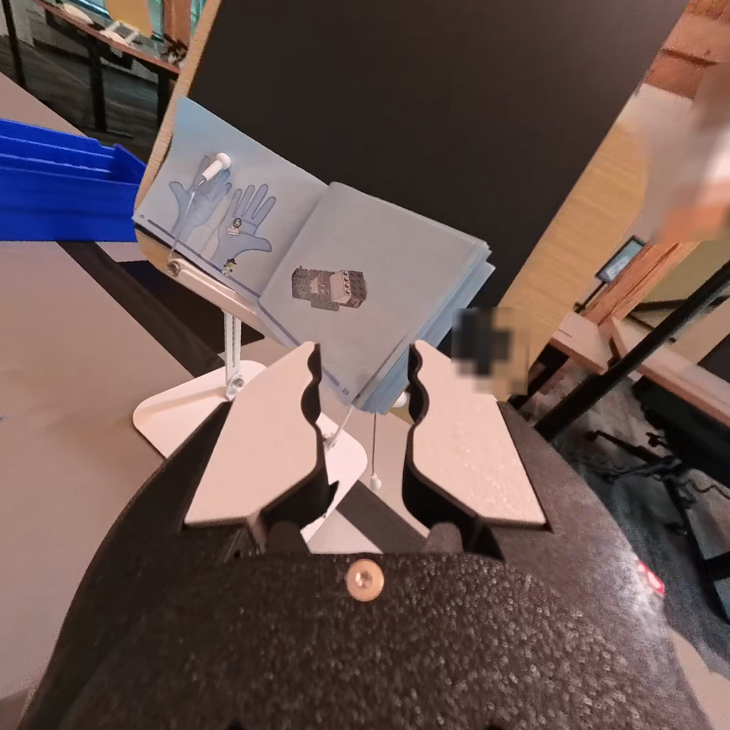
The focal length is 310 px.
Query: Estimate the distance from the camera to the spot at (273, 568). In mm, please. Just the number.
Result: 51
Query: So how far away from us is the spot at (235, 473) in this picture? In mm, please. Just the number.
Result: 71
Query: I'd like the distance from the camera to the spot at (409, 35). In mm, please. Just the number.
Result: 204
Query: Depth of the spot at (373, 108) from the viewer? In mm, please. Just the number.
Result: 212
